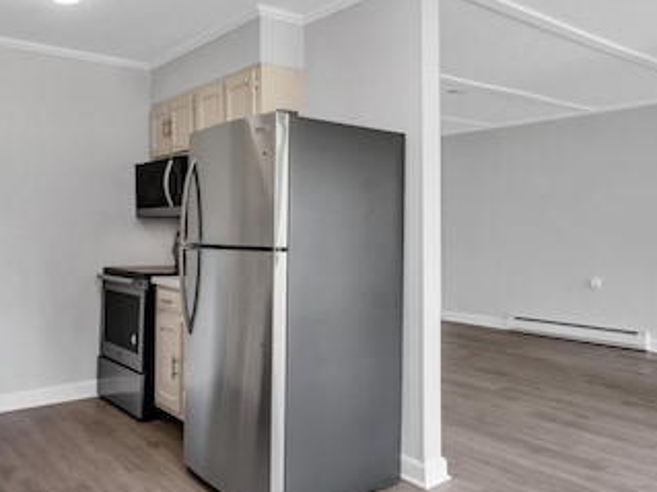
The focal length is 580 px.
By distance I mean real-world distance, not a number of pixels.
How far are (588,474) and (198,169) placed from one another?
2.59 metres

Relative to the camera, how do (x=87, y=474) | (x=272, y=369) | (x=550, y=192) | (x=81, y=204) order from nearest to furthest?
(x=272, y=369), (x=87, y=474), (x=81, y=204), (x=550, y=192)

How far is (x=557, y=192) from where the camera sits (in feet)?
22.6

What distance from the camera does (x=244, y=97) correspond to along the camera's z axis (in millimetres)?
3511

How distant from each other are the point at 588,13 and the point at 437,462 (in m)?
2.82

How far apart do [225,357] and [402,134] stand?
141cm

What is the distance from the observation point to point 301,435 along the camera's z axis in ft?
8.37

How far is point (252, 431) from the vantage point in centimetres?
256

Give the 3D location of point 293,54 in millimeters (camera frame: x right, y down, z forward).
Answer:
(-222, -1189, 3561)

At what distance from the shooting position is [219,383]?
275cm

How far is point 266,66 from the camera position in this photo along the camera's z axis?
11.2ft

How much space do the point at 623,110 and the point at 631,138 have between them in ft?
1.12

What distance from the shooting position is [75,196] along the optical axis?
4.24 meters

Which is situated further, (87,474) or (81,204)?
(81,204)

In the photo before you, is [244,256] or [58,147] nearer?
[244,256]

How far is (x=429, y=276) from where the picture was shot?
9.52 ft

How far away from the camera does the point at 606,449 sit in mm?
3481

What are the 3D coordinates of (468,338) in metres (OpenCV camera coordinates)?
(1.62, 1.07, 6.81)

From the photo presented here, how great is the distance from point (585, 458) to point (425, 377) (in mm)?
1212

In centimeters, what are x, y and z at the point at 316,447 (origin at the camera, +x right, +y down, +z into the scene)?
(-6, 90, 260)

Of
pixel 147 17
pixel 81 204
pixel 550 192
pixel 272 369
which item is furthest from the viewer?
pixel 550 192

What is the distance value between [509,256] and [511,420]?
12.0 ft

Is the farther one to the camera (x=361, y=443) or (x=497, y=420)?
(x=497, y=420)
